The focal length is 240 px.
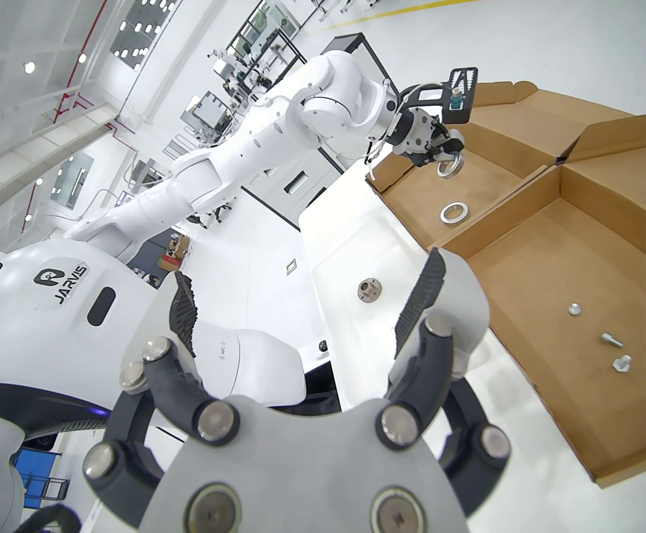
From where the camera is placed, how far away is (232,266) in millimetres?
3510

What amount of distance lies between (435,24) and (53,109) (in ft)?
22.106

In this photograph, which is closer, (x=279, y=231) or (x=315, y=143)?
(x=315, y=143)

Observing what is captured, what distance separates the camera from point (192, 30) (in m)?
4.242

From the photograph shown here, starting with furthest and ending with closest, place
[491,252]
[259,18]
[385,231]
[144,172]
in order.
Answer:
[144,172], [259,18], [385,231], [491,252]

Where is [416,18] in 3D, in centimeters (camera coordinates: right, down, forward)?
(138.8, -296.4, 272.9)

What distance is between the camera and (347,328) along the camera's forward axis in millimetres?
528

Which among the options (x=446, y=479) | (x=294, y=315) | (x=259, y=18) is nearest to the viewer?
(x=446, y=479)

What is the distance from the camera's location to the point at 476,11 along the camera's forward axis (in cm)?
188.5

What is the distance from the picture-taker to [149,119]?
16.700 feet

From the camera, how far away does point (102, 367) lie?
1.082ft

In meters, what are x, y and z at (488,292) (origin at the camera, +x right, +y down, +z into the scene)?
(0.283, 0.054, 0.357)

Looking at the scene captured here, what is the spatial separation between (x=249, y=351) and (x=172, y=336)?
0.490 meters

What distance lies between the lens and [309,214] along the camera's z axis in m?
0.936

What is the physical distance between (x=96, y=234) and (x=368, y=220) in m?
0.601

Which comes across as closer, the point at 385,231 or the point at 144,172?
the point at 385,231

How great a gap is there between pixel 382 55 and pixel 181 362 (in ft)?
13.297

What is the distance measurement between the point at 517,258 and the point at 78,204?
727.1 centimetres

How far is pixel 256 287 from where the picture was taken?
268.1 cm

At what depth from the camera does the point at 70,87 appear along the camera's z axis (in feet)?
14.668

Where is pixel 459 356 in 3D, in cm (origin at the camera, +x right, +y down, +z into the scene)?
(4.8, 3.1, 7.3)

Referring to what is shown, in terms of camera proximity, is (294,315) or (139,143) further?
(139,143)

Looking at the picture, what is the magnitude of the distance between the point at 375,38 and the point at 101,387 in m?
4.800
